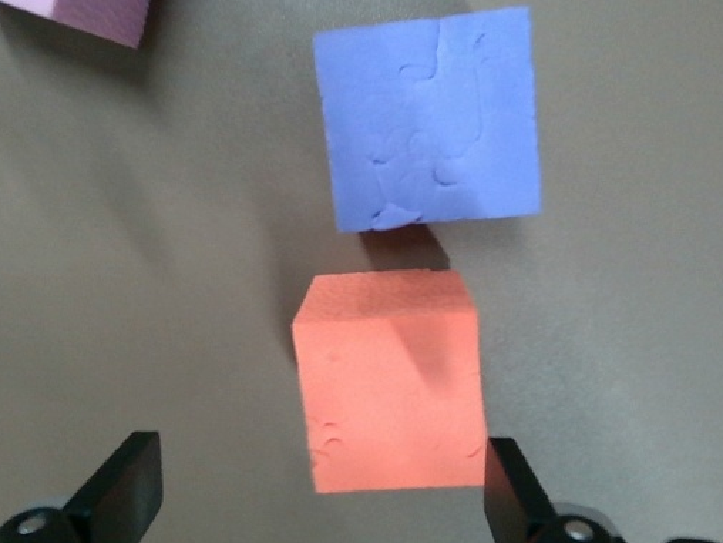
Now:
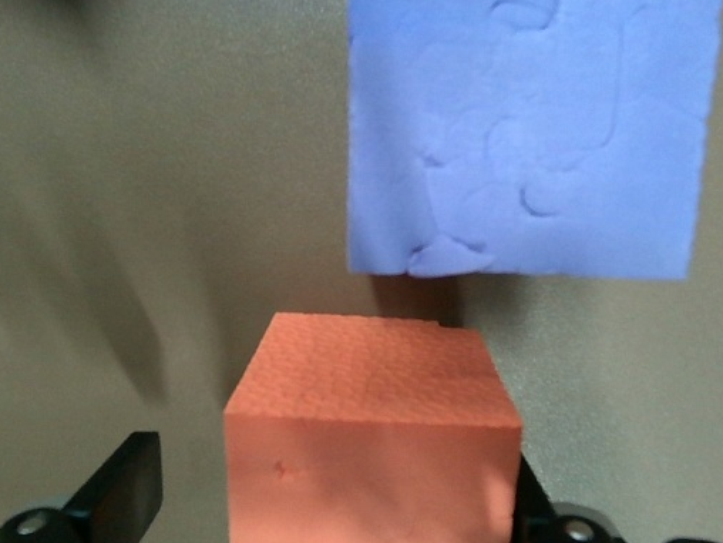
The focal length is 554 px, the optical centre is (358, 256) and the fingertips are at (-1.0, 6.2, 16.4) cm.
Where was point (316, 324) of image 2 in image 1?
[343, 278]
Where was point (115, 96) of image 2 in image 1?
[176, 142]
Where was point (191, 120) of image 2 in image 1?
[228, 152]
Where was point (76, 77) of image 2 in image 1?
[148, 133]
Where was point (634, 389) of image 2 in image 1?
[566, 302]
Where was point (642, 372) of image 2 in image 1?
[569, 290]
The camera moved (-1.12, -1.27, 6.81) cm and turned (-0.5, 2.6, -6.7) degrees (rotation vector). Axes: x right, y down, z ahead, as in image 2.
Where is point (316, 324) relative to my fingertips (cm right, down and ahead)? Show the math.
Match in image 1: (343, 278)
Lens distortion: small
Without the rotation = (343, 278) rotated by (0.5, -2.6, 6.7) degrees = (316, 270)
Shift in y = 270 - 324 = -54 px
Pixels from centre = 270 - 256 = 14 px
Depth = (focal length * move down - pixels from centre * move ahead) / shift = (554 * (-1.27) - 14 * 6.81) / (-54) = (-703.58 - 95.34) / (-54) = -798.92 / (-54) = 14.8 cm
Right of the camera = (x - centre x) * depth / focal length = (316 - 358) * 14.8 / 554 = -1.1 cm
Down from the camera = (y - centre y) * depth / focal length = (324 - 256) * 14.8 / 554 = 1.8 cm
Offset = (right, down, depth) - fingertips = (-1.1, 1.8, 14.8) - (-1.0, 6.2, 16.4) = (-0.1, -4.4, -1.6) cm
Is that point where the fingertips would close? no
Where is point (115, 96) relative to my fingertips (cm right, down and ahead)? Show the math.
Match in image 1: (176, 142)
Lens distortion: small
Without the rotation = (176, 142) rotated by (0.5, -2.6, 6.7) degrees = (163, 113)
Shift in x = 163 - 115 = 48 px
Pixels from centre = 163 - 358 = -195 px
Depth = (focal length * move right - pixels from centre * move ahead) / shift = (554 * (-1.12) - (-195) * 6.81) / 48 = (-620.48 - (-1327.95)) / 48 = 707.47 / 48 = 14.7 cm
Right of the camera = (x - centre x) * depth / focal length = (115 - 358) * 14.7 / 554 = -6.4 cm
Down from the camera = (y - centre y) * depth / focal length = (96 - 256) * 14.7 / 554 = -4.2 cm
Offset = (right, down, depth) - fingertips = (-6.4, -4.2, 14.7) - (-1.0, 6.2, 16.4) = (-5.4, -10.4, -1.7) cm
Is that point where the fingertips would close? no
